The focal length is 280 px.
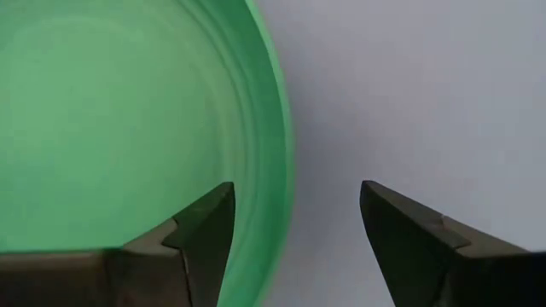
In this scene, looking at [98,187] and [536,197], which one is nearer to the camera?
[536,197]

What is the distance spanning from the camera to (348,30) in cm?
13.8

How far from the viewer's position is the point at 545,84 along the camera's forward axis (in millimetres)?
124

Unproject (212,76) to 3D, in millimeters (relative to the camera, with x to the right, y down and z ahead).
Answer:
(-31, -40, 140)

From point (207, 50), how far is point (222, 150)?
51 mm

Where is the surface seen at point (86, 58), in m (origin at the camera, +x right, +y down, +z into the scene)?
(-0.101, -0.052, 0.148)

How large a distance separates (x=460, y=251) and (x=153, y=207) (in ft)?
0.458

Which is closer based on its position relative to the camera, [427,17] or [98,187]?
[427,17]

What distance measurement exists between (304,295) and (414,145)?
0.313ft

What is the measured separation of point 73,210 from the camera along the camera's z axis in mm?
155

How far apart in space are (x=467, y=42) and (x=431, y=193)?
73mm

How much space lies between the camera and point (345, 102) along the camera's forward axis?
0.139m

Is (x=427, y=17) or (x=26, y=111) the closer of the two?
(x=427, y=17)

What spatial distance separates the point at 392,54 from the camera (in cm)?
13.5

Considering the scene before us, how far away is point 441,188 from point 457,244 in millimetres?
82

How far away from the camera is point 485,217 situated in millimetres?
129

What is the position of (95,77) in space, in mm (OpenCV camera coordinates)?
(-96, -42, 148)

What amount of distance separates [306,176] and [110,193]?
10.9 centimetres

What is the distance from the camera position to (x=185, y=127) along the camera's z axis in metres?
0.145

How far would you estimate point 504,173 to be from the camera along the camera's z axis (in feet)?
0.418

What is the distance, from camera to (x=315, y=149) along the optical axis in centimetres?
14.2
